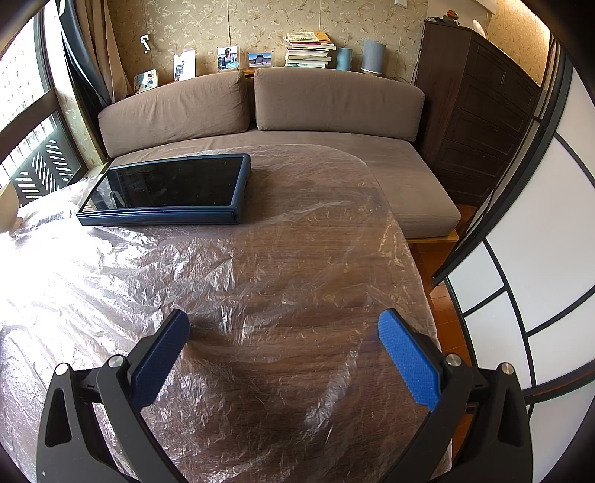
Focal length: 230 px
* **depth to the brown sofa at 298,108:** 983 millimetres
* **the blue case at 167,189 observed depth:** 154 millimetres
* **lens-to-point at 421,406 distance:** 83 millimetres
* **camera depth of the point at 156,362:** 71 millimetres
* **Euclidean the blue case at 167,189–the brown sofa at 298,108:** 1073 millimetres
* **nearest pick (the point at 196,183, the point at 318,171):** the point at 196,183
